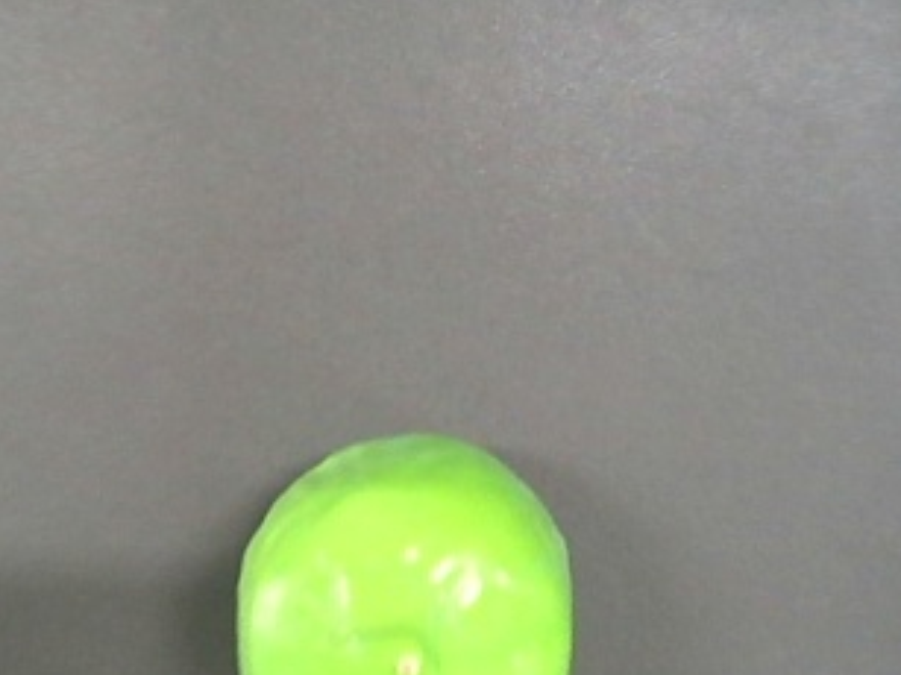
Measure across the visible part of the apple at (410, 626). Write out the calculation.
True size ≈ 6.7 cm
Edges: (236, 626), (573, 626)
Apparent size = 573 − 236 = 337 px
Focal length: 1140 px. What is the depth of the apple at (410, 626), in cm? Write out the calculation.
Distance from the camera = focal length × true size / apparent size = 1140 × 6.7 / 337 = 22.7 cm
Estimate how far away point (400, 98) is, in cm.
27.8
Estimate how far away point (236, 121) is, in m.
0.278
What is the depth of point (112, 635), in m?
0.281
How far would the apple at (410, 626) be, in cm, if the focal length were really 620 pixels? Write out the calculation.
Distance from the camera = focal length × true size / apparent size = 620 × 6.7 / 337 = 12.3 cm
